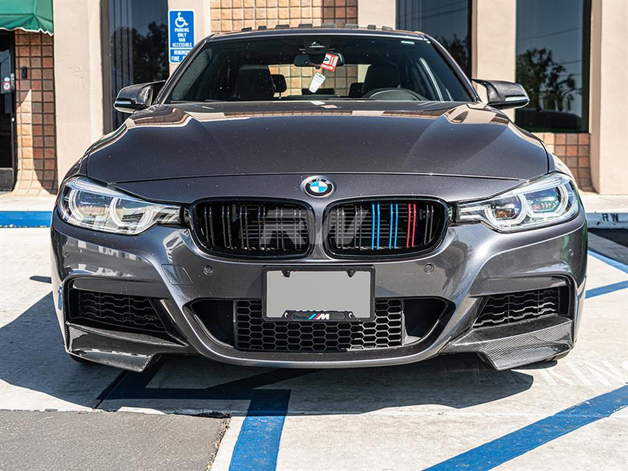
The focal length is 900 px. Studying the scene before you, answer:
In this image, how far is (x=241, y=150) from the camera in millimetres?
2990

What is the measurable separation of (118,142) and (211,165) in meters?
0.47

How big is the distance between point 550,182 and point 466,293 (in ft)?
1.63

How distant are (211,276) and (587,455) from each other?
1243 millimetres

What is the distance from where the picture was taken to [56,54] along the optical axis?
1216 centimetres

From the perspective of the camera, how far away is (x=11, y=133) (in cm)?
1258

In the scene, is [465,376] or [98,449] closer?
[98,449]

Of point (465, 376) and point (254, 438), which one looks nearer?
point (254, 438)

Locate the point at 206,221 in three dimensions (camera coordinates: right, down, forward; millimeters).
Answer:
(-335, -43, 2830)

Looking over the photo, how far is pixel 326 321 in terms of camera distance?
9.20ft

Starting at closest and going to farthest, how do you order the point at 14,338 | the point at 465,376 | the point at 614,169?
the point at 465,376
the point at 14,338
the point at 614,169

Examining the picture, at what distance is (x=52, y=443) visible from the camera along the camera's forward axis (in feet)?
9.05

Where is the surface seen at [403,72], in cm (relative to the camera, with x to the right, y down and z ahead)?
(44, -80, 444)

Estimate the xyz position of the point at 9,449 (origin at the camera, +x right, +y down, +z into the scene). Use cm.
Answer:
(-91, 64, 271)

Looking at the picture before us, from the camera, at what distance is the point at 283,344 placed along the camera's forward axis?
2.87 meters

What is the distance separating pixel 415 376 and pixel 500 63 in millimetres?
9026

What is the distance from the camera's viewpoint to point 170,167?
2941 millimetres

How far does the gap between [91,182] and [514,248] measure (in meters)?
1.39

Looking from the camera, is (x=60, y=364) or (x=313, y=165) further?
(x=60, y=364)

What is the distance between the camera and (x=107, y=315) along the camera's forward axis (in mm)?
2998

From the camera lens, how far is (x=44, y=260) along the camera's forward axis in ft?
21.7

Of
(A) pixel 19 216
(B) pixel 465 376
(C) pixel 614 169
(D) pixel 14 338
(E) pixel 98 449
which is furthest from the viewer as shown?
(C) pixel 614 169

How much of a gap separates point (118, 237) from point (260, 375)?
2.95 feet
